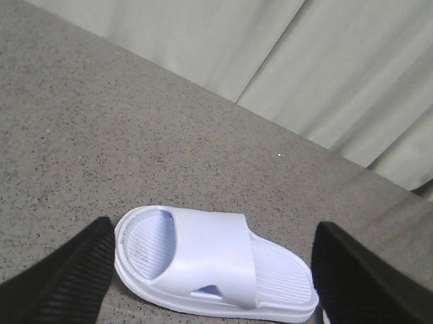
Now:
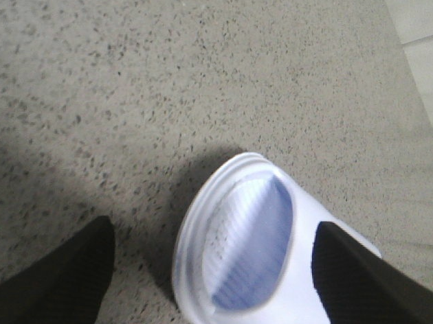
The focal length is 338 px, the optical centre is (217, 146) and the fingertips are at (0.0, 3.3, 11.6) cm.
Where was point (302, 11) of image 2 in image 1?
[144, 126]
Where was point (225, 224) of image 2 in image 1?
[139, 244]
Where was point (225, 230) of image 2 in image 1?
[142, 247]
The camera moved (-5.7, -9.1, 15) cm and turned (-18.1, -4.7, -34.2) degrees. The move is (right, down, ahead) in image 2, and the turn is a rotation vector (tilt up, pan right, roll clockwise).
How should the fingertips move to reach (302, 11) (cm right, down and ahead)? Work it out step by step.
In image 1: (144, 126)
Lens distortion: small
Without the rotation = (144, 126) rotated by (18.1, 4.7, 34.2) degrees = (224, -13)
Disparity in x = 224 - 302 = -78 px
Pixels from centre = 224 - 217 = 7 px
Depth = (focal length * move right - pixels from centre * move ahead) / disparity = (338 * (-5.7) - 7 * 15) / (-78) = (-1926.6 - 105) / (-78) = -2031.6 / (-78) = 26.0 cm
Right of the camera = (x - centre x) * depth / focal length = (302 - 217) * 26.0 / 338 = 6.5 cm
Down from the camera = (y - centre y) * depth / focal length = (11 - 146) * 26.0 / 338 = -10.4 cm
Offset = (right, down, depth) - fingertips = (6.5, -10.4, 26.0) - (0.0, 3.3, 11.6) = (6.5, -13.7, 14.4) cm
Between the fingers? no
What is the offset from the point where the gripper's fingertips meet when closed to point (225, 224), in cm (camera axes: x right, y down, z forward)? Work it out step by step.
In image 1: (139, 244)
Lens distortion: small
Without the rotation = (139, 244) rotated by (18.1, 4.7, 34.2) degrees = (158, 90)
Disparity in y = 90 - 224 = -134 px
Pixels from centre = 90 - 146 = -56 px
Depth = (focal length * move down - pixels from centre * move ahead) / disparity = (338 * (-9.1) - (-56) * 15) / (-134) = (-3075.8 - (-840)) / (-134) = -2235.8 / (-134) = 16.7 cm
Right of the camera = (x - centre x) * depth / focal length = (225 - 217) * 16.7 / 338 = 0.4 cm
Down from the camera = (y - centre y) * depth / focal length = (224 - 146) * 16.7 / 338 = 3.9 cm
Offset = (right, down, depth) - fingertips = (0.4, 3.9, 16.7) - (0.0, 3.3, 11.6) = (0.4, 0.6, 5.1) cm
Between the fingers? no
